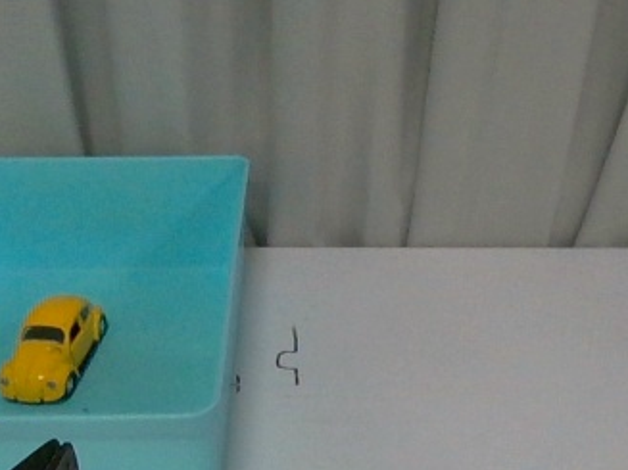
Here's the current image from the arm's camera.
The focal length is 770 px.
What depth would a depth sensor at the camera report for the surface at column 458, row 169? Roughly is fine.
0.62 m

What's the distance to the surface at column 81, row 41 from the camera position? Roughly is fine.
0.58 m

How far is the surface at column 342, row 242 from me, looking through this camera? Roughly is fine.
0.65 m

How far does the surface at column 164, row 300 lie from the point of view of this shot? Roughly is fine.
0.60 m

